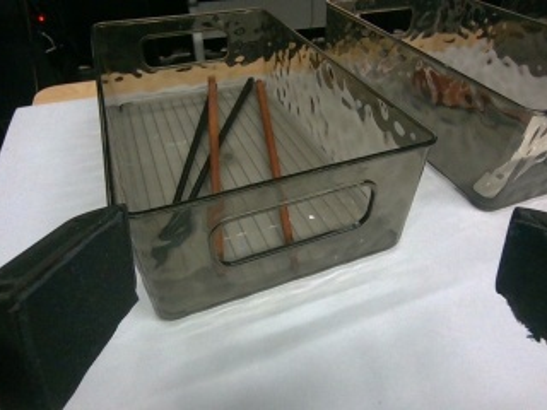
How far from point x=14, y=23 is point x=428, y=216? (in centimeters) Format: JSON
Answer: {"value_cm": 132.1}
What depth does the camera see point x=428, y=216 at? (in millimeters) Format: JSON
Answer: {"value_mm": 253}
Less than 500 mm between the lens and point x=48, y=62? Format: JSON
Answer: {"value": false}
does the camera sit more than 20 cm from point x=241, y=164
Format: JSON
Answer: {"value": true}
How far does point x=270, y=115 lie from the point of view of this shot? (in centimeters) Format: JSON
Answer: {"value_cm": 34.8}
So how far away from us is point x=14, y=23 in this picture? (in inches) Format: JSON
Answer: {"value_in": 43.0}
